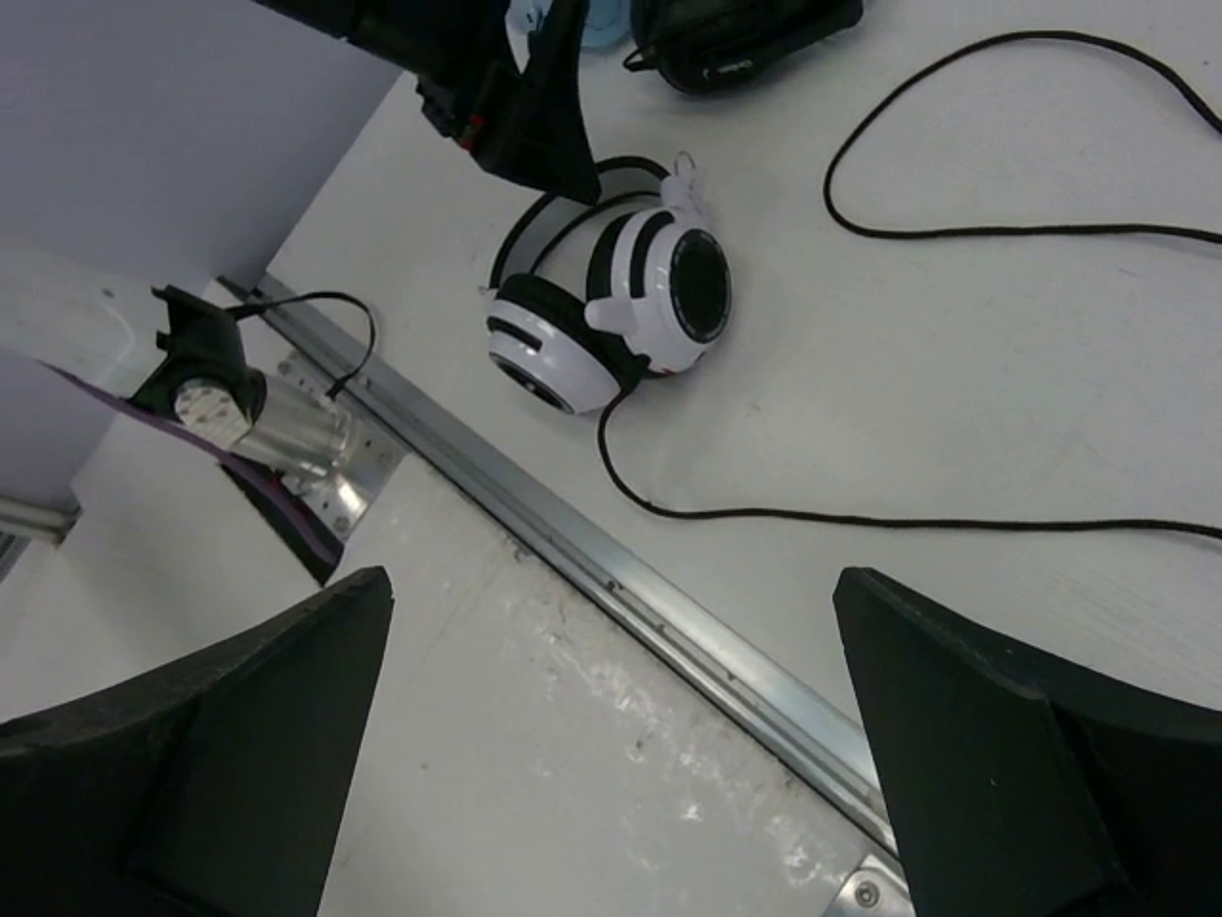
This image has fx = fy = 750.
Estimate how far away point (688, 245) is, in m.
0.43
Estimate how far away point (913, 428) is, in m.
0.41
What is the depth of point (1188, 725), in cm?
6.9
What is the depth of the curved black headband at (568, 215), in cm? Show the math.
Physical size ≈ 13.4 cm
Edge pixels: (495, 259), (655, 163)
Apparent size = √((655 - 495)² + (259 - 163)²) = 187 px
Depth = focal length · physical size / apparent size = 750 · 13.4 / 187 = 53.7 cm
